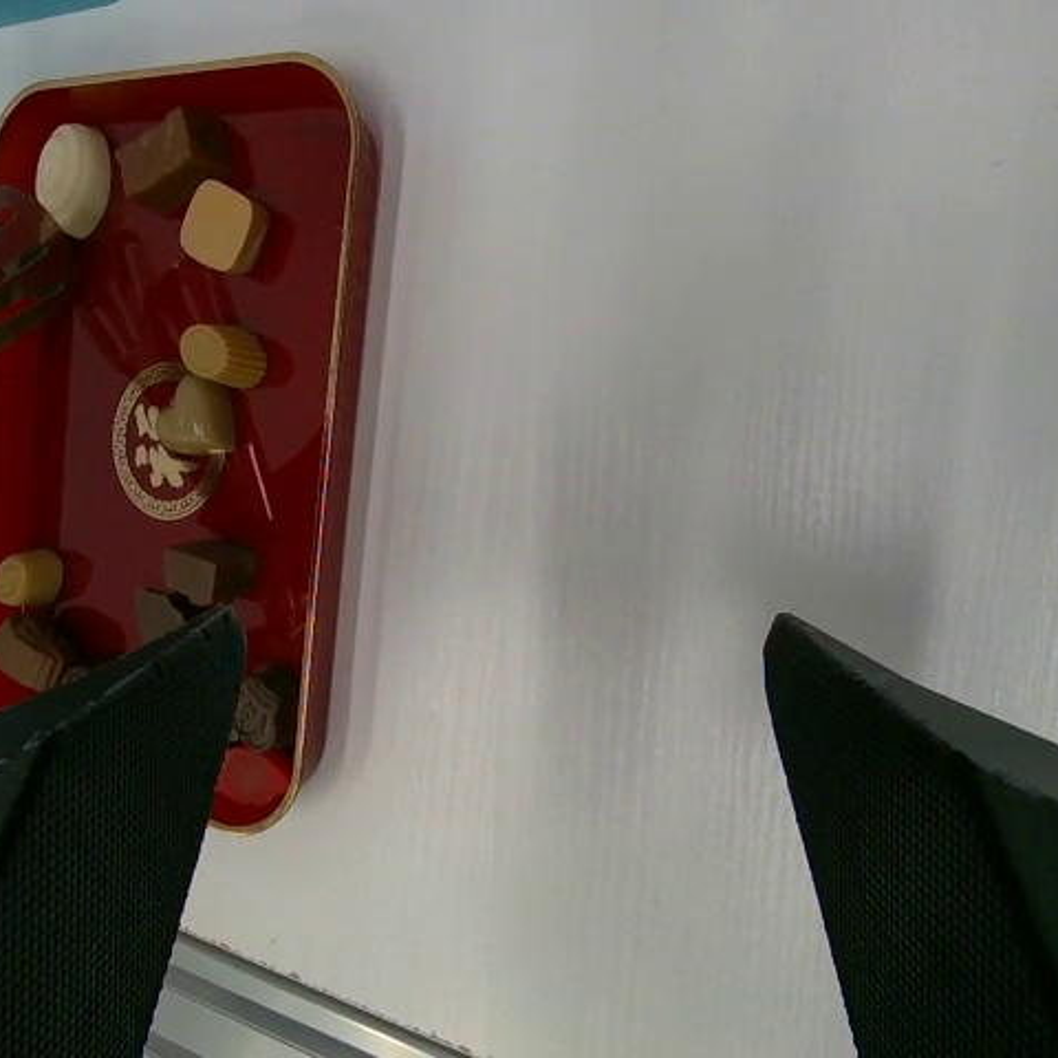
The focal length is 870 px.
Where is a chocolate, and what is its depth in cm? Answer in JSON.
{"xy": [184, 153], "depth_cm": 27.1}
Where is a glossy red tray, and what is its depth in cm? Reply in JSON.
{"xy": [69, 483], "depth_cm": 32.6}
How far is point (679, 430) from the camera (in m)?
0.224
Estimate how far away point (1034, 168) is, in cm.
18.7
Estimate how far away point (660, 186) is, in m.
0.223
